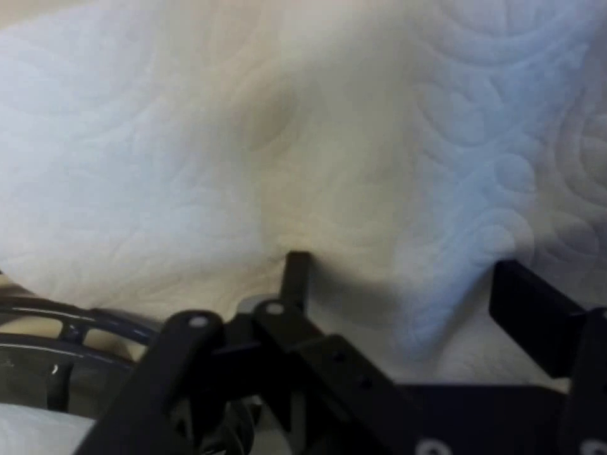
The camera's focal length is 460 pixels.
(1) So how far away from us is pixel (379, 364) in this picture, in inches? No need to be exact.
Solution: Somewhere near 7 in.
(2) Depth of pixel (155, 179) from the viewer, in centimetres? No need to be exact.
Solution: I'd estimate 13 cm.
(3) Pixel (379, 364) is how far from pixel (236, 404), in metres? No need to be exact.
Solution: Straight line: 0.07 m.
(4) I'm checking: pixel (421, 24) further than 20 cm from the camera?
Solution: No.
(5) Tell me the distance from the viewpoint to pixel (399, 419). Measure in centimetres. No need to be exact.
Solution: Close to 7 cm.
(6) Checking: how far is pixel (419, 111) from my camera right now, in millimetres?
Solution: 115 mm from the camera.
